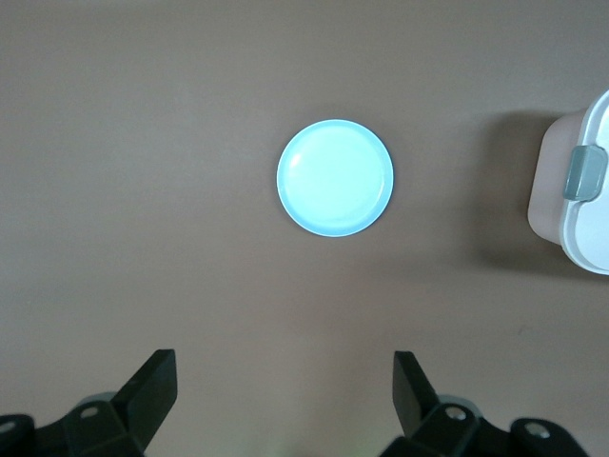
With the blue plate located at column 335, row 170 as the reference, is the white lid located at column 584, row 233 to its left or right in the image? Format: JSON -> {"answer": "right"}
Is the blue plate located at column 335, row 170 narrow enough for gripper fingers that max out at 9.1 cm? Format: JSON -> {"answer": false}
